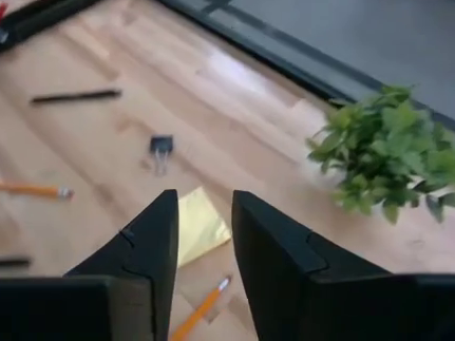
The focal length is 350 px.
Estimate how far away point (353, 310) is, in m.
0.048
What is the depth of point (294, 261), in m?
0.065
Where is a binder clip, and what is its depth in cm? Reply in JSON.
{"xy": [160, 148], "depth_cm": 48.4}
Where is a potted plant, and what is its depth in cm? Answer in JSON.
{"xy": [392, 156], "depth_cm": 30.9}
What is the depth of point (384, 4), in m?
2.119
